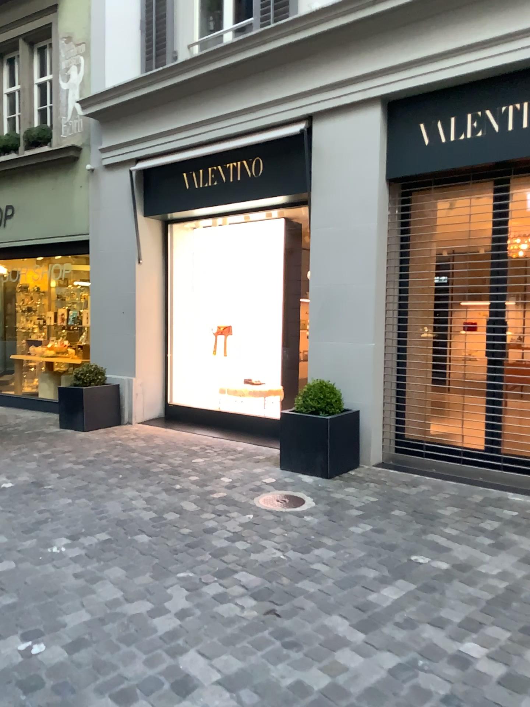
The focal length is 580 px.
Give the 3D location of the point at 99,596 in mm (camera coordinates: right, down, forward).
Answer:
(-768, 1170, 2727)

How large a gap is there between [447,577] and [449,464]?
1995 millimetres

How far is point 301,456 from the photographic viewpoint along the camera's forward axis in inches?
192

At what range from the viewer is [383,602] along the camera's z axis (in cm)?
266

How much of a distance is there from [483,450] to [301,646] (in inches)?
115

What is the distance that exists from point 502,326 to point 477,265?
1.77 feet

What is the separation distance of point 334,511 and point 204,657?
5.87 feet

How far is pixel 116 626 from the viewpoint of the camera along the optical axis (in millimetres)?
2465

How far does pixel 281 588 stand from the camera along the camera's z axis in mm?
2797

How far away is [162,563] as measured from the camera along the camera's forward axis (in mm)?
3080

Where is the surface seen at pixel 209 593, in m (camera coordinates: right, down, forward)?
(-0.25, 1.16, 2.74)

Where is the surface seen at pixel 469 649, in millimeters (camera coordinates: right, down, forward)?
(807, 1191, 2295)

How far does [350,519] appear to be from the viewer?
147 inches

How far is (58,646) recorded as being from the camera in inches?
91.8

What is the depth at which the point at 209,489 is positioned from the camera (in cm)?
440

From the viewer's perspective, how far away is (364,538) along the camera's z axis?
341cm
